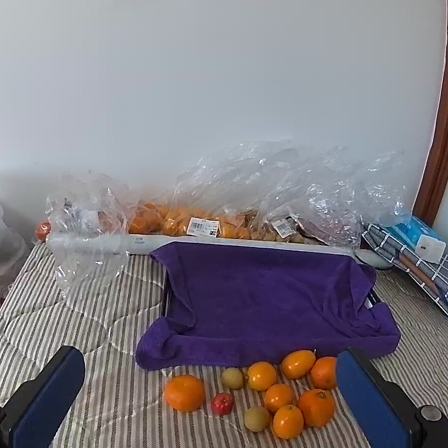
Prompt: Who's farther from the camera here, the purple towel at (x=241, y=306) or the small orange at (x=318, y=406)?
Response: The purple towel.

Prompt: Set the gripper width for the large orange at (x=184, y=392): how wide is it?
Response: 4.2 centimetres.

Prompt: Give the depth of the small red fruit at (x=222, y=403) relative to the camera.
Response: 28.8 centimetres.

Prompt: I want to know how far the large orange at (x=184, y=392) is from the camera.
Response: 28.2 centimetres.

